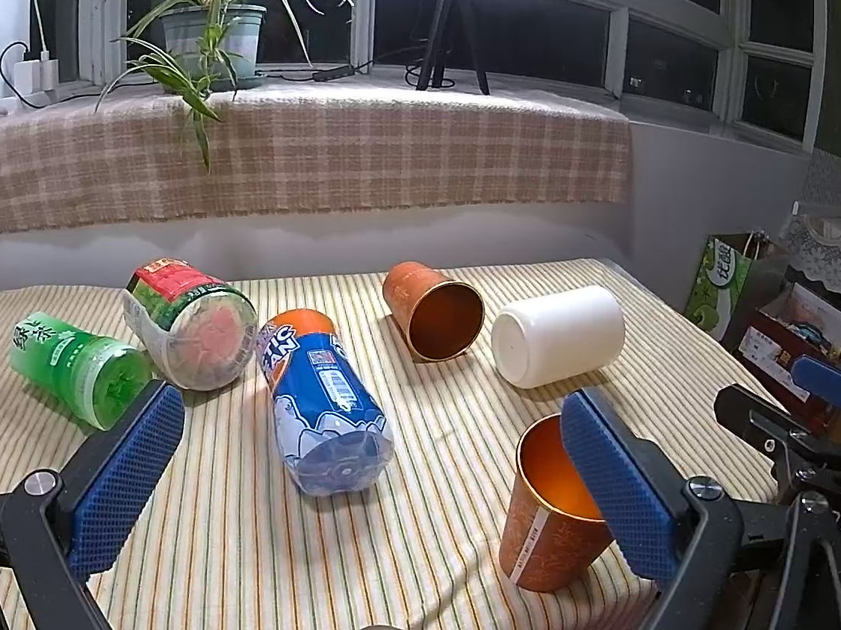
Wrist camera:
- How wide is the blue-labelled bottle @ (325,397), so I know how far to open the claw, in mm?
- 57 millimetres.
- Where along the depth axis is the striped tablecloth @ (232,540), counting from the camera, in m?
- 0.211 metres.
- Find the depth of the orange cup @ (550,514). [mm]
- 155 millimetres.
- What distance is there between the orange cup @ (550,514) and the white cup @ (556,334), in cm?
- 17.8 centimetres.
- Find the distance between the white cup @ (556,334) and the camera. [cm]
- 31.3 centimetres.
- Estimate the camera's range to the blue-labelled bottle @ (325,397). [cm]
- 24.0 centimetres.
